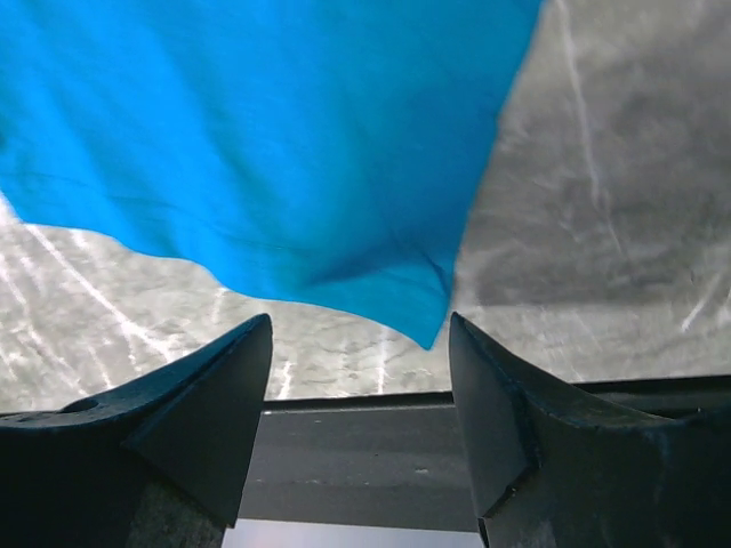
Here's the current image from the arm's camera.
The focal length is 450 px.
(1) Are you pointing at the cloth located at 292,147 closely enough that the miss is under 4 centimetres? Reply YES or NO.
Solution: NO
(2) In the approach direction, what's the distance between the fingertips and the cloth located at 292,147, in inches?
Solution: 1.3 inches
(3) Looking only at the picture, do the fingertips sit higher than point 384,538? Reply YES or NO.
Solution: YES
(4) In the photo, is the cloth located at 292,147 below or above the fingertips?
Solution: above
